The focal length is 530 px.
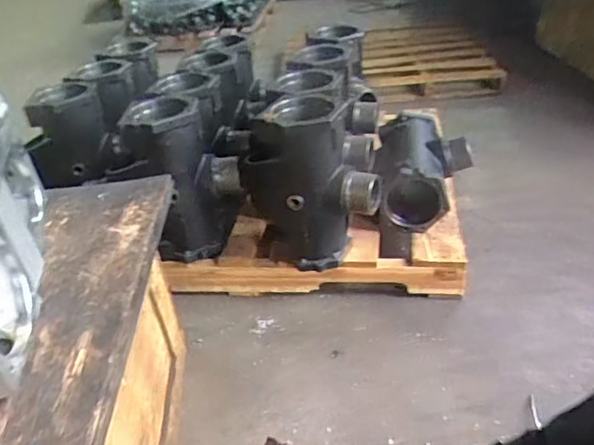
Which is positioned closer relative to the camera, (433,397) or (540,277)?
(433,397)

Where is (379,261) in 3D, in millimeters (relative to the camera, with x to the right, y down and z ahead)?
(213, 101, 1360)

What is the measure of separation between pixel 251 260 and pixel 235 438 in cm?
48.8

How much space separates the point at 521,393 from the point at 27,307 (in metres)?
0.973

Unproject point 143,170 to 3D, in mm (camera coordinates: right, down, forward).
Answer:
(-396, -135, 1368)

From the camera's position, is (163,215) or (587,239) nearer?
(163,215)

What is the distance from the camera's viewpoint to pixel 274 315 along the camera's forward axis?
143.3 centimetres

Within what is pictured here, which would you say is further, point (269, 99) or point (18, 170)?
point (269, 99)

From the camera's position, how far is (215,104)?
1.586 m

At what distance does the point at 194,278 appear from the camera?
1.482 m

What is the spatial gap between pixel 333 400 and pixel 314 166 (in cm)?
55.1

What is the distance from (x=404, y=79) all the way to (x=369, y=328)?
1334 mm

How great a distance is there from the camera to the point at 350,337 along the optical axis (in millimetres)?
1338

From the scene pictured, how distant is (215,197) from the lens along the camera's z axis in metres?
1.457

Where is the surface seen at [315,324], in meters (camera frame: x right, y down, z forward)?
(0.048, 0.268, 1.389)

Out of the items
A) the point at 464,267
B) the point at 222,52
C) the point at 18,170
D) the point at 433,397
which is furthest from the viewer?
the point at 222,52

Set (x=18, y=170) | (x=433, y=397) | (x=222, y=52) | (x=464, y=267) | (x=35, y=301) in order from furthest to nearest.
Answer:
(x=222, y=52)
(x=464, y=267)
(x=433, y=397)
(x=18, y=170)
(x=35, y=301)

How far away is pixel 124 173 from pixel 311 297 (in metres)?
0.596

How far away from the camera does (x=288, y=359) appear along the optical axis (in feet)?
4.279

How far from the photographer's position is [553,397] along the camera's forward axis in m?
1.106

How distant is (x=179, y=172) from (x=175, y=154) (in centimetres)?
6.6

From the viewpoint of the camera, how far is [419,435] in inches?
43.23

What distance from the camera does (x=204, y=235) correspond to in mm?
1448
